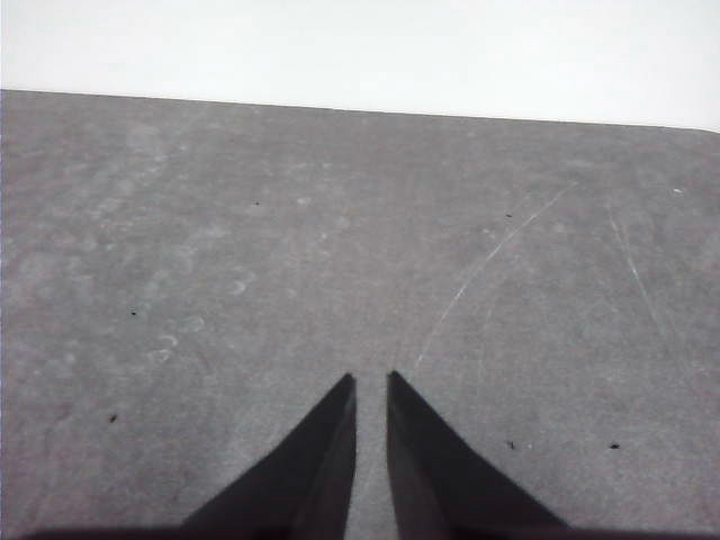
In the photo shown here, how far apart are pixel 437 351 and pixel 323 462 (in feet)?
0.767

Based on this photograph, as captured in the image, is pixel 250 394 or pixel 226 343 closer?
pixel 250 394

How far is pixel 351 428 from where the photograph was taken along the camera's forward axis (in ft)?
0.343

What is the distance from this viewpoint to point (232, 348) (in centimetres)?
30.0

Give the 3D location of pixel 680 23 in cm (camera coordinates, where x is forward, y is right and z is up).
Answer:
(60.7, 37.3, 29.5)

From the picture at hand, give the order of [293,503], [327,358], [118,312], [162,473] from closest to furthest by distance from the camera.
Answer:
[293,503]
[162,473]
[327,358]
[118,312]

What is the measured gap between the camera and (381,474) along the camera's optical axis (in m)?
0.237

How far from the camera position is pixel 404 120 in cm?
67.1

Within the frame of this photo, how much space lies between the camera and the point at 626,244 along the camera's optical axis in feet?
1.429

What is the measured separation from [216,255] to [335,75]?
1.221 feet

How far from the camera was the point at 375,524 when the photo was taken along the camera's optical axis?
0.712ft

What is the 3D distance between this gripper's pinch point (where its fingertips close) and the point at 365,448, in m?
0.139

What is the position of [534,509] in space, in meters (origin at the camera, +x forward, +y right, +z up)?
(0.070, 0.023, -0.033)

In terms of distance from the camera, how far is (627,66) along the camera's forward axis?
63.8 cm

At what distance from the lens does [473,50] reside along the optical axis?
634 mm

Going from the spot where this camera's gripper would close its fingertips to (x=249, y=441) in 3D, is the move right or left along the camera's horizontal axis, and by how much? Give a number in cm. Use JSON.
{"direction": "left", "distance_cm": 5.9}

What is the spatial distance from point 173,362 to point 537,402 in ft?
0.669

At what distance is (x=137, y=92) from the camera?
0.672 meters

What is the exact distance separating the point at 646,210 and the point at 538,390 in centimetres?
29.4

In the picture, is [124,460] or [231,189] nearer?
[124,460]

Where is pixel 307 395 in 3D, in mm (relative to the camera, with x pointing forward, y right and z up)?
(274, -33, -69)

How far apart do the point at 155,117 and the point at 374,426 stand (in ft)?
1.696

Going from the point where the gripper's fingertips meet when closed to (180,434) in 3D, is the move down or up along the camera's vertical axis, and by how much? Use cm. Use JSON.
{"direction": "down", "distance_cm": 5.1}

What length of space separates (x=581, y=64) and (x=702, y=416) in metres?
0.500

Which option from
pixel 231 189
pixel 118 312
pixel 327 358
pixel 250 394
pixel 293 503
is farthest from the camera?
pixel 231 189

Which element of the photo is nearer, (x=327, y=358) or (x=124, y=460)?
(x=124, y=460)

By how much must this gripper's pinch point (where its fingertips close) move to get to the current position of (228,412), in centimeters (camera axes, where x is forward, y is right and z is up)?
(13.8, -7.3, -4.4)
